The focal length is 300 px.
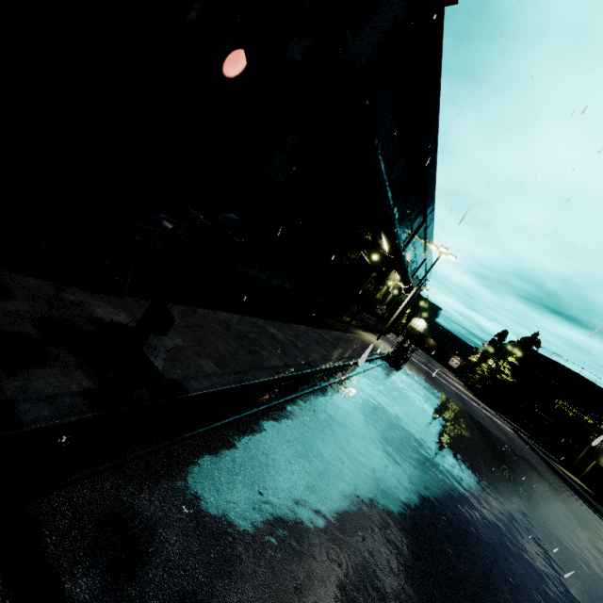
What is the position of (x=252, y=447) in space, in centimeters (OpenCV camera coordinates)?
(-66, 199, 412)

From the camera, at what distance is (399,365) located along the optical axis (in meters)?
19.2

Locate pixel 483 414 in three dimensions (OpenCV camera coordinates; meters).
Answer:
(19.67, 12.15, 32.53)

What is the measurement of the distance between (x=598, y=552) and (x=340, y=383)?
11294mm

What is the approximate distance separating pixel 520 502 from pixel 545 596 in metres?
5.64

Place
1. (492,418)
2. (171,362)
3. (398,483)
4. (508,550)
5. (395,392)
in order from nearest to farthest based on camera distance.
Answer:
(171,362) → (398,483) → (508,550) → (395,392) → (492,418)

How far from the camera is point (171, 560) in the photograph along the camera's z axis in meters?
2.34

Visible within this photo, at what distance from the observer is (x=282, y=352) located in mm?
7586

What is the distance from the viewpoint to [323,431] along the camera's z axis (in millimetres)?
5840

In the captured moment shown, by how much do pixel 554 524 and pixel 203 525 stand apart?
13.4 meters

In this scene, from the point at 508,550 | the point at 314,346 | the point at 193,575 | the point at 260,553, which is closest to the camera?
the point at 193,575

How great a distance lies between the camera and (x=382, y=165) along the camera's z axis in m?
9.62

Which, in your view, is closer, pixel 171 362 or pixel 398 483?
pixel 171 362

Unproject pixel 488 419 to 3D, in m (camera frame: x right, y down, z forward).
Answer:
(18.63, 11.78, 30.03)

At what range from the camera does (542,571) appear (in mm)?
6348

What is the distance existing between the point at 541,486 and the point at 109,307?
809 inches

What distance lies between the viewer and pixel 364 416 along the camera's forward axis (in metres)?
8.00

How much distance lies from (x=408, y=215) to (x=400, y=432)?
15.4m

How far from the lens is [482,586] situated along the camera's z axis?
4.56m

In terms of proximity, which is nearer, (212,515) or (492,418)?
(212,515)

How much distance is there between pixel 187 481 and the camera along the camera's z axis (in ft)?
9.94

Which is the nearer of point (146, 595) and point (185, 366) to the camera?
point (146, 595)

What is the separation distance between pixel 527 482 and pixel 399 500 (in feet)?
42.6
